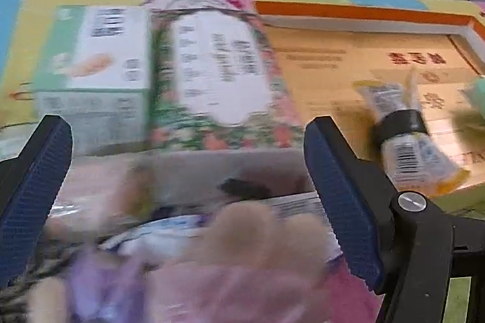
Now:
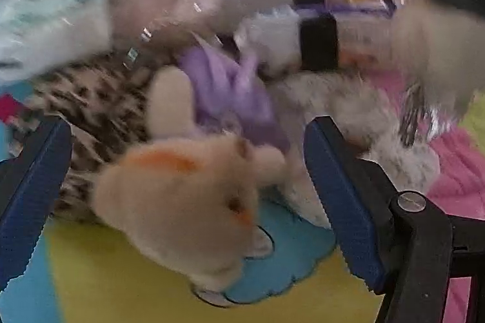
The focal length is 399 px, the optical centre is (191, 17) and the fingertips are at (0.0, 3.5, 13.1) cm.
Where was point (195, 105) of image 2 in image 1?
[70, 310]
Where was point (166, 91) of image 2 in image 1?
[43, 298]
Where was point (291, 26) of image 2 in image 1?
[180, 237]
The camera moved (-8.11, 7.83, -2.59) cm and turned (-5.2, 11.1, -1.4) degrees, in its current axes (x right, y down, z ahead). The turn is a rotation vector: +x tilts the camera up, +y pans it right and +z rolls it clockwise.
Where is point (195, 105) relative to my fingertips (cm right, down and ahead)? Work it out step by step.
Match in image 1: (70, 310)
Lens distortion: too large to triangulate
Estimated depth ~ 15.2 cm
Right of the camera = (x - centre x) * depth / focal length = (195 - 191) * 15.2 / 399 = 0.2 cm
Down from the camera = (y - centre y) * depth / focal length = (105 - 17) * 15.2 / 399 = 3.4 cm
From the fingertips = (right, down, depth) - fingertips = (0.2, 3.4, 15.2) - (0.0, 3.5, 13.1) = (0.2, -0.1, 2.1) cm
Between the fingers? no
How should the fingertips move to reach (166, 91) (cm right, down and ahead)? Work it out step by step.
Match in image 1: (43, 298)
Lens distortion: too large to triangulate
Estimated depth ~ 15.1 cm
Right of the camera = (x - centre x) * depth / focal length = (166 - 191) * 15.1 / 399 = -0.9 cm
Down from the camera = (y - centre y) * depth / focal length = (91 - 17) * 15.1 / 399 = 2.8 cm
From the fingertips = (right, down, depth) - fingertips = (-0.9, 2.8, 15.1) - (0.0, 3.5, 13.1) = (-0.9, -0.7, 2.0) cm
Between the fingers? no
